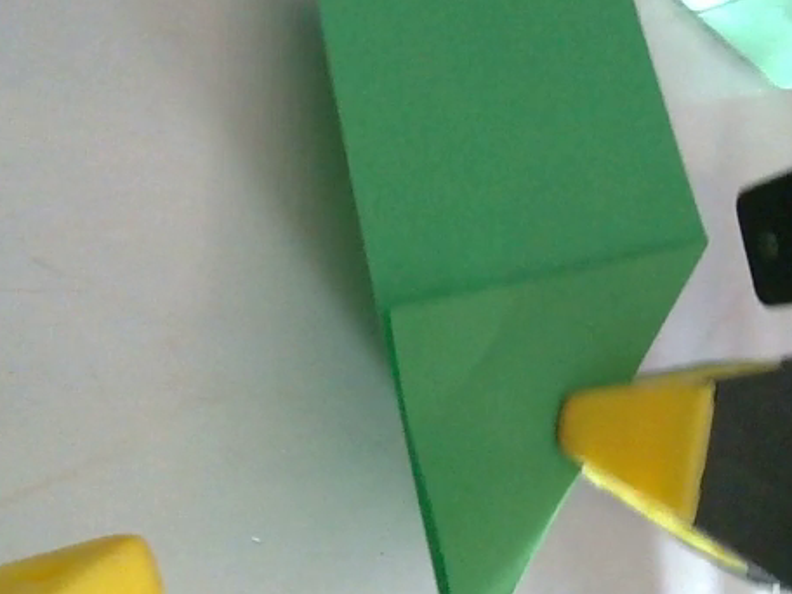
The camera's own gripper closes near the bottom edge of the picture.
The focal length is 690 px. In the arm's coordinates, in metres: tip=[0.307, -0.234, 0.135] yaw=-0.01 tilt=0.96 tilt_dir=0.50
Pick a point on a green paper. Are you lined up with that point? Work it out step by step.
Green paper: at (534, 238)
Where the gripper would land if lowered vertically: (113, 449)
Offset right in the picture ~ 0.085 m
Offset up in the picture ~ 0.053 m
Picture right, in the arm's axes = (cos(yaw), sin(yaw)) = (cos(-0.01), sin(-0.01)) = (1.000, -0.010)
Picture up, in the arm's axes = (-sin(yaw), cos(yaw)) = (0.010, 1.000)
Move = offset right * picture right + offset up * picture up = 0.085 * (1.000, -0.010) + 0.053 * (0.010, 1.000) = (0.086, 0.052) m
New position = tip + move = (0.307, -0.234) + (0.086, 0.052) = (0.393, -0.182) m
Length of the move = sqrt(0.086**2 + 0.052**2) = 0.100 m
Lined up (within 0.02 m)? 0.100 >= 0.02, so no
